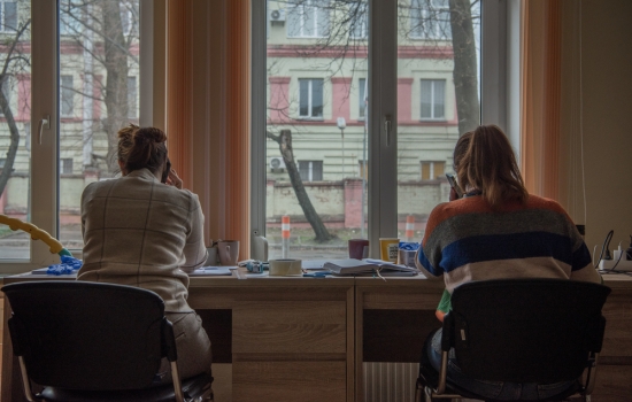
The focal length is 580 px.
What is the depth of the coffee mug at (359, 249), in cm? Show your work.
Opposite edges: (359, 238), (359, 259)
Physical span: about 8.6 cm
Span in pixels = 259 - 238 = 21 px
Depth = focal length * physical span / span in pixels = 580 * 8.6 / 21 = 237.5 cm
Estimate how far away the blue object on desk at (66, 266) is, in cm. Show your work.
Opposite edges: (48, 266), (81, 266)
Physical span: about 11.9 cm
Span in pixels = 81 - 48 = 33 px
Depth = focal length * physical span / span in pixels = 580 * 11.9 / 33 = 209.2 cm
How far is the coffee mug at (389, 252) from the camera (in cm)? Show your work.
Opposite edges: (389, 237), (389, 261)
Physical span: about 9.7 cm
Span in pixels = 261 - 237 = 24 px
Depth = focal length * physical span / span in pixels = 580 * 9.7 / 24 = 234.4 cm
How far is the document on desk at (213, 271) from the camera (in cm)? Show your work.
Opposite edges: (192, 272), (231, 272)
Physical span: about 14.2 cm
Span in pixels = 231 - 192 = 39 px
Depth = focal length * physical span / span in pixels = 580 * 14.2 / 39 = 211.2 cm
